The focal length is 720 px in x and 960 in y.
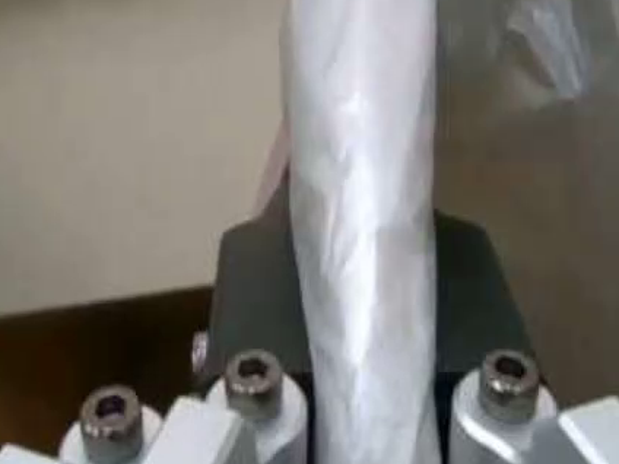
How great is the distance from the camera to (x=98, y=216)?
14.89 inches

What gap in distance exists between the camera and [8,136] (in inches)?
14.16

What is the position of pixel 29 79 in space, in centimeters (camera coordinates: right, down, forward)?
(-13.9, -5.7, 34.6)

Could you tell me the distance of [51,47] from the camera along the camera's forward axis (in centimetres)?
33.9

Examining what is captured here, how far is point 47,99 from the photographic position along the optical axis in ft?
1.150

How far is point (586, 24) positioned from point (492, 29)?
0.059ft

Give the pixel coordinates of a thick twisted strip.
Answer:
(371, 256)

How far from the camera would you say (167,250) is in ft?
1.266

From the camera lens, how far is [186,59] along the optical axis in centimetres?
34.0

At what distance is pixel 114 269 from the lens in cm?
39.2

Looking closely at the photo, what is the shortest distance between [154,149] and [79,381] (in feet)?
0.958

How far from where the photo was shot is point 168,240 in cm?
38.3

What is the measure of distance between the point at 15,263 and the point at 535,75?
340 mm

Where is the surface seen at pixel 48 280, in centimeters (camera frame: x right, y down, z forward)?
(-14.8, 2.1, 39.7)

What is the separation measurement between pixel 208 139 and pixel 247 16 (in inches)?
2.10
